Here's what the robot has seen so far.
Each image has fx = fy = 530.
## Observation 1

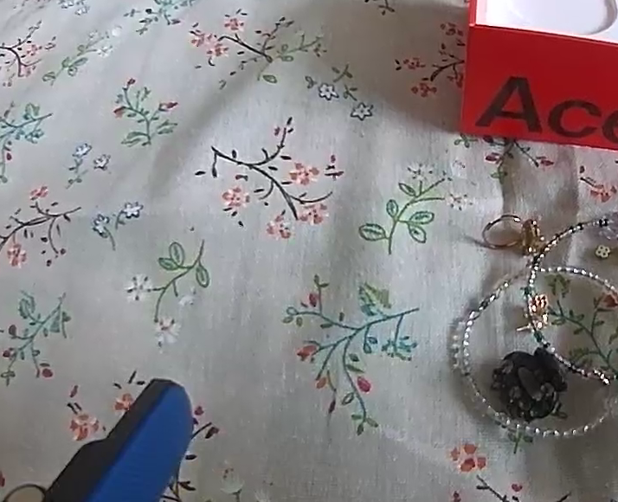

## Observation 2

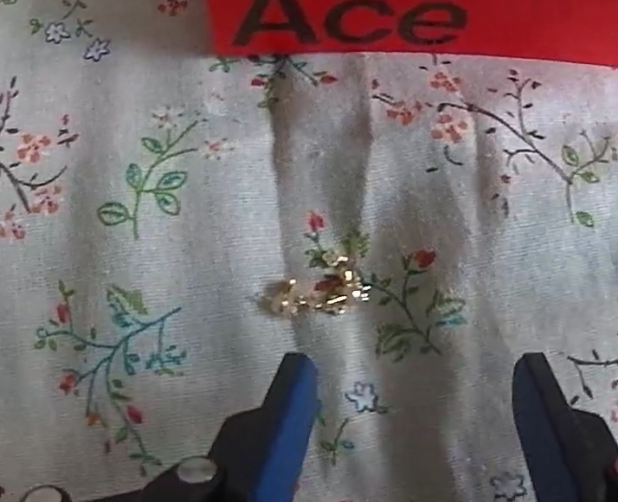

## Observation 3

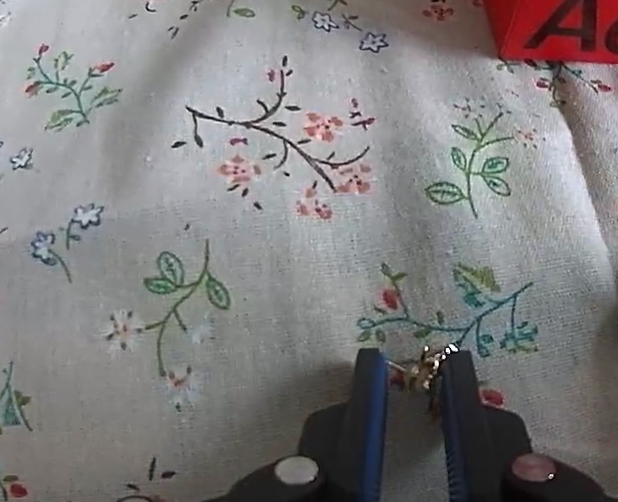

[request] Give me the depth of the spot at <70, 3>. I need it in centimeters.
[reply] 18.6 cm.
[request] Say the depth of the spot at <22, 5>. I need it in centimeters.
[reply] 18.8 cm.
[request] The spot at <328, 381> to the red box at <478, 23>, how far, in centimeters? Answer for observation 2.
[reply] 11.5 cm.
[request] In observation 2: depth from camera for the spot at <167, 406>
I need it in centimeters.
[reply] 13.5 cm.
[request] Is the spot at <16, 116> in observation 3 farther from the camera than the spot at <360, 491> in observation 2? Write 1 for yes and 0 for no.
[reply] 1
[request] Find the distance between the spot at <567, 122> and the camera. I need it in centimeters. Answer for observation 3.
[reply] 15.2 cm.
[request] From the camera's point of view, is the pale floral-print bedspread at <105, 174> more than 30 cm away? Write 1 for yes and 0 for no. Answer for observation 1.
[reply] 0
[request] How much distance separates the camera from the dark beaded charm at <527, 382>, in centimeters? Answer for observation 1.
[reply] 15.4 cm.
